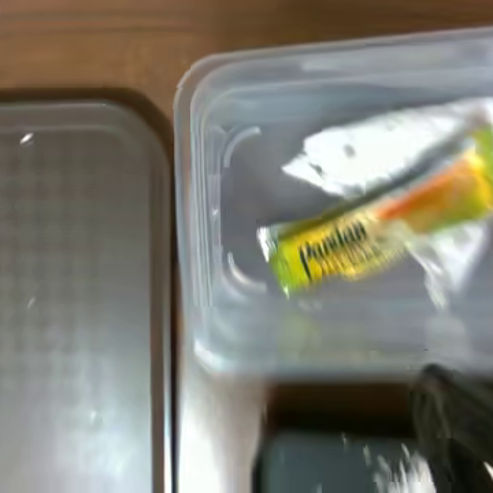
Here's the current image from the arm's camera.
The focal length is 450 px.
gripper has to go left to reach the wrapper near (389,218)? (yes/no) No
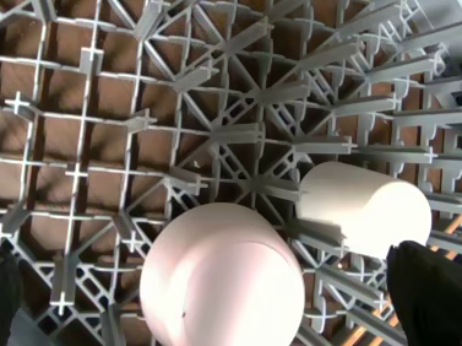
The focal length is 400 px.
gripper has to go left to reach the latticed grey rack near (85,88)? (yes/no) Yes
